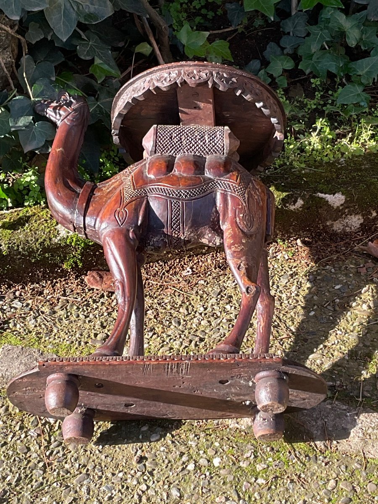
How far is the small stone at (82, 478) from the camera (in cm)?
183.6
